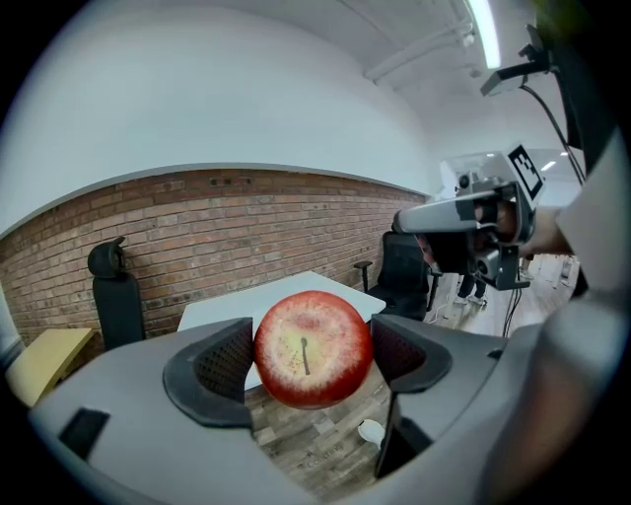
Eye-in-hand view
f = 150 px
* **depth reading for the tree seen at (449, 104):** no tree in view
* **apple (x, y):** (312, 348)
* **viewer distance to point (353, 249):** 126.2 cm
